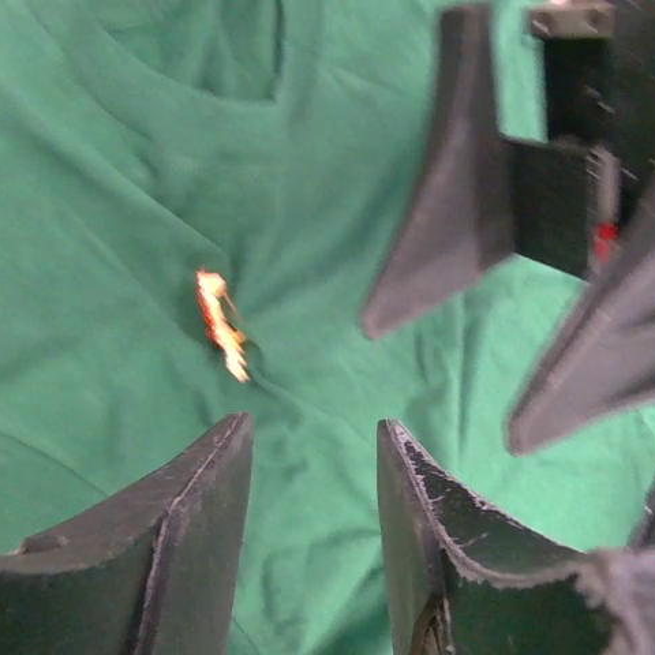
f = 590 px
[request] Which way should the garment located at column 124, row 143 slide to reach the farther side edge of the photo, right or left?
A: right B: left
[reply] A
[request] Suppose a sheet of paper hides the photo's left half. Would most of the garment located at column 124, row 143 be hidden?
A: yes B: no
[reply] A
